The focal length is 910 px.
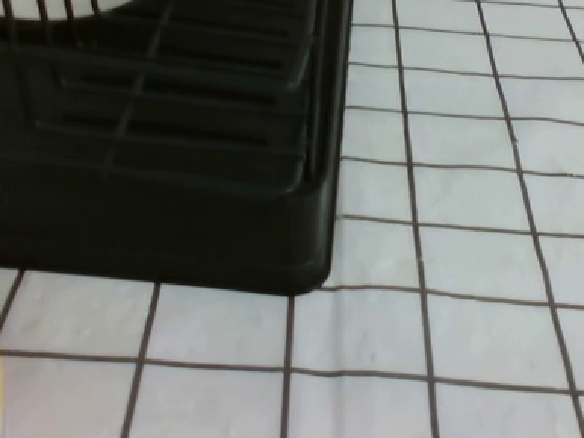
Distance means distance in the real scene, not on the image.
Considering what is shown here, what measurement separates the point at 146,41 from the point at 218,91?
7.1cm

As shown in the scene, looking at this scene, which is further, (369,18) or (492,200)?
(369,18)

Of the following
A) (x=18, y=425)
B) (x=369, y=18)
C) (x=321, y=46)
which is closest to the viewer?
(x=18, y=425)

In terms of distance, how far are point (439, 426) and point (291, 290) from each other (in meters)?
0.080

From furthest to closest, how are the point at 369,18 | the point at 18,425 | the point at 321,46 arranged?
the point at 369,18 → the point at 321,46 → the point at 18,425

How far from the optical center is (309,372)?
33.8 centimetres

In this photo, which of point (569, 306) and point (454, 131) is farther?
point (454, 131)

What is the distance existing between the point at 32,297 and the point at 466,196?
0.194 meters

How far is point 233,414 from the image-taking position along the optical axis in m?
0.323

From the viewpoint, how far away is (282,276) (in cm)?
36.0

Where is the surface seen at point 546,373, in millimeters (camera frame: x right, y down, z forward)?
(96, 58, 345)

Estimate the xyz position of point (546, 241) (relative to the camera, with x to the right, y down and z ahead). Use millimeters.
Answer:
(112, 10, 398)

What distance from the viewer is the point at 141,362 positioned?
337 millimetres

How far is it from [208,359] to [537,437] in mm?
122

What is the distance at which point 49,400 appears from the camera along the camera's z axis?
32.2cm

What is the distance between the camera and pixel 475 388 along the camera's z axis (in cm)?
33.8

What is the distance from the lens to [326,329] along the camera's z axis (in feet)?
1.160

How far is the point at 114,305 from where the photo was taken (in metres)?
0.356

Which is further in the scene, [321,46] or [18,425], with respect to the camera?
[321,46]

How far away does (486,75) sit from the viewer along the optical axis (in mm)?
495

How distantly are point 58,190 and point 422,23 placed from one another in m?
0.271

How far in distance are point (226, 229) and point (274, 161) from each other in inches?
1.54

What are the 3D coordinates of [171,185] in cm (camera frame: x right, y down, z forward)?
(-4.5, -1.2, 33.9)
